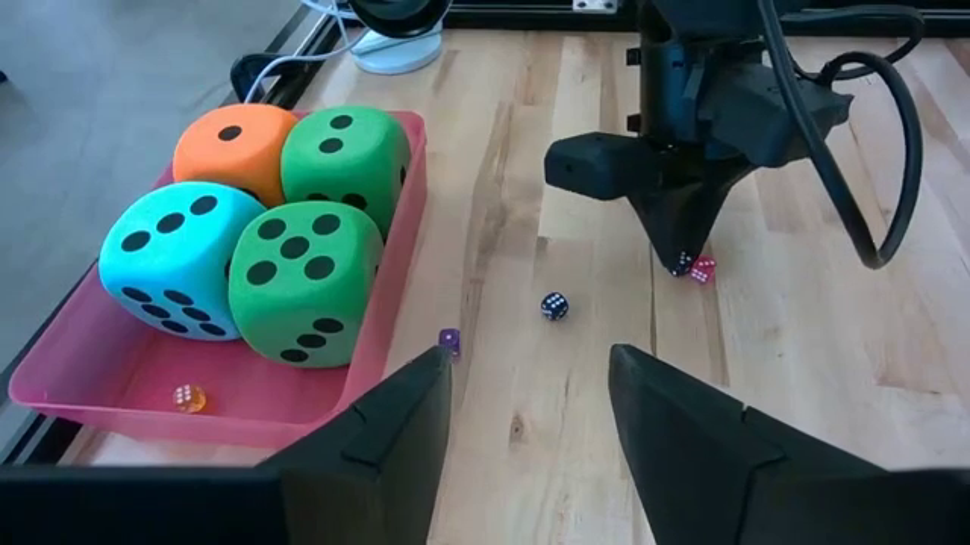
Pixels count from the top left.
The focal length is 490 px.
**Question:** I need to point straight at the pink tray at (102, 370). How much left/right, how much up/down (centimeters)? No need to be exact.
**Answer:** Left: 26 cm, down: 11 cm.

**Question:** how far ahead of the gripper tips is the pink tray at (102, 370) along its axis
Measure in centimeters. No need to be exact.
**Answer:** Around 18 cm.

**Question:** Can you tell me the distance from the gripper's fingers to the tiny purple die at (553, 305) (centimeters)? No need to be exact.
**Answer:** Around 22 cm.

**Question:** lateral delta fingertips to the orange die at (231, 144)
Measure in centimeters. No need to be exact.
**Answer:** Left: 19 cm.

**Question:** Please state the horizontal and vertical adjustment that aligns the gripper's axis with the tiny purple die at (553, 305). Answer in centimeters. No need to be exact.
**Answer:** Right: 3 cm, down: 7 cm.

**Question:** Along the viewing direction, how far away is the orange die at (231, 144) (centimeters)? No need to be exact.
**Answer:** Around 35 cm.

